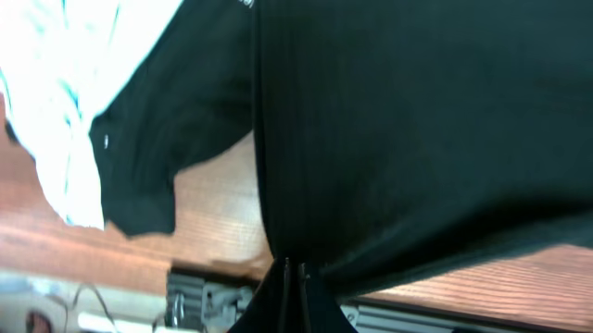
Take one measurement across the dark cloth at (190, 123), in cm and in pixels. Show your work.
True size ≈ 12.0 cm
Endpoints: (131, 79), (225, 149)
Size in the image = √((225 − 131)² + (149 − 79)²) = 117 px
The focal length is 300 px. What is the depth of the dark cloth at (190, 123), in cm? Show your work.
Distance from the camera = focal length × true size / size in the image = 300 × 12.0 / 117 = 30.8 cm
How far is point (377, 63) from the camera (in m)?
0.28
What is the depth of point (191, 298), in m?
0.39
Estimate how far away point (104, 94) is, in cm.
31.3
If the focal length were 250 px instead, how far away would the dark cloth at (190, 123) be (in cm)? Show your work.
Distance from the camera = focal length × true size / size in the image = 250 × 12.0 / 117 = 25.6 cm
